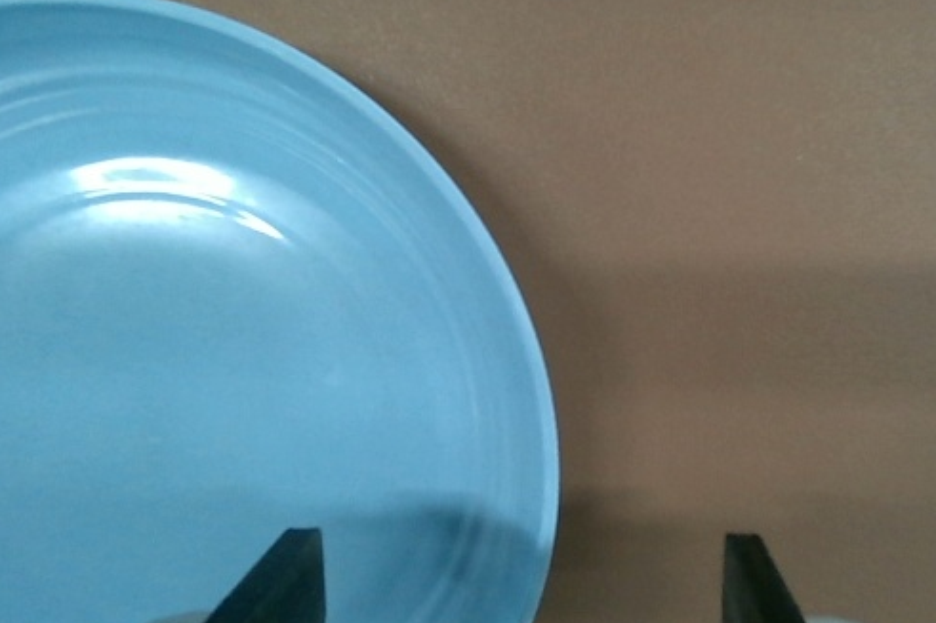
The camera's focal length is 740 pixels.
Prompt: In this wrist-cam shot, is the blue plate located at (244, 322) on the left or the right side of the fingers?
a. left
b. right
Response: a. left

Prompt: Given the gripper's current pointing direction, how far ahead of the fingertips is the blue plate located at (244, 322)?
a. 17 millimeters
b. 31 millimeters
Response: a. 17 millimeters

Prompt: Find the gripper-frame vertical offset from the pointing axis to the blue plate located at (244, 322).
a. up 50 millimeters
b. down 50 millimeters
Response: a. up 50 millimeters

